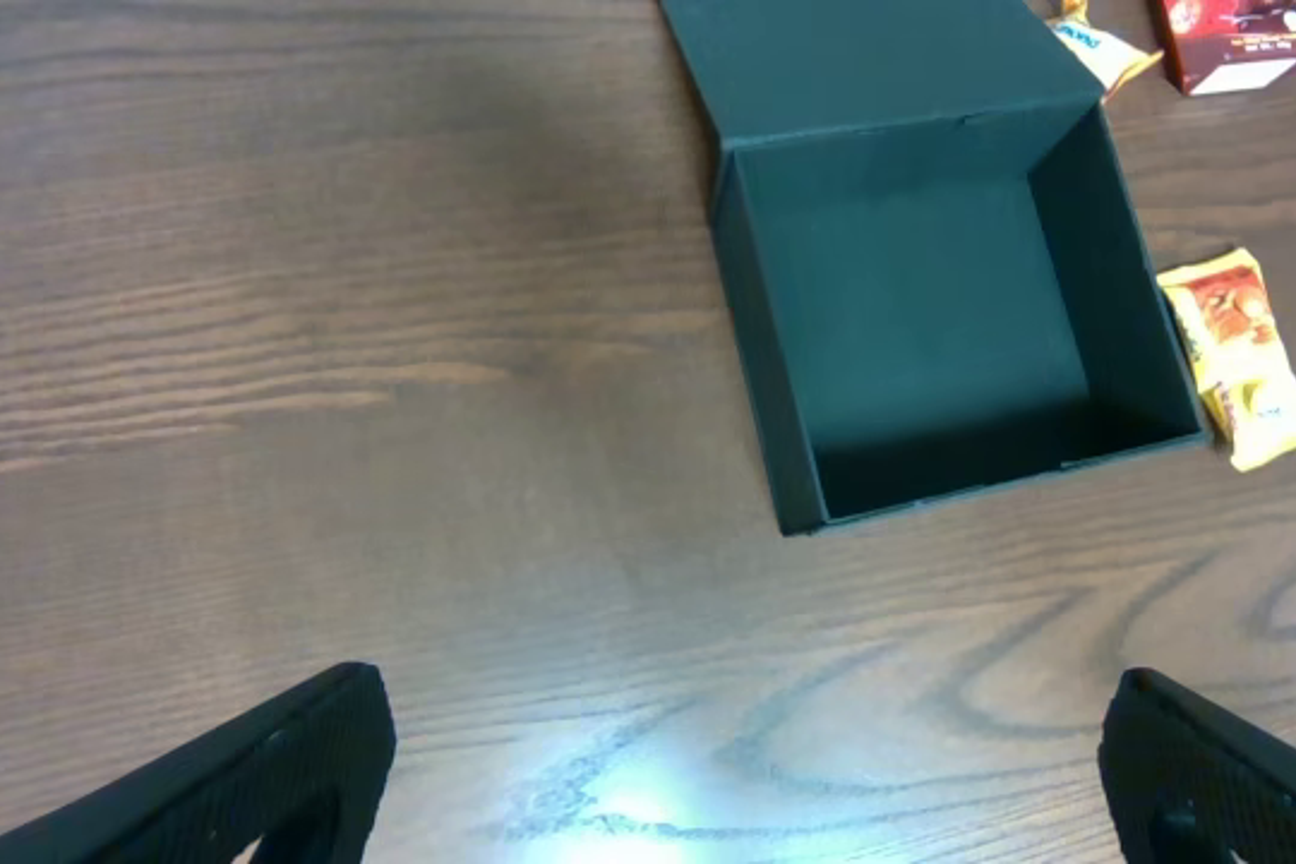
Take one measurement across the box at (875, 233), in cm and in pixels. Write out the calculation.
Real size ~ 20.8 cm
Edges: (720, 270), (1120, 176)
Apparent size = sqrt((1120 - 720)**2 + (270 - 176)**2) = 411 px
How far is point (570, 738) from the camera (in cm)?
38.4
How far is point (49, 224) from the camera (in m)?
0.39
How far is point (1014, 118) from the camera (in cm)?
39.4
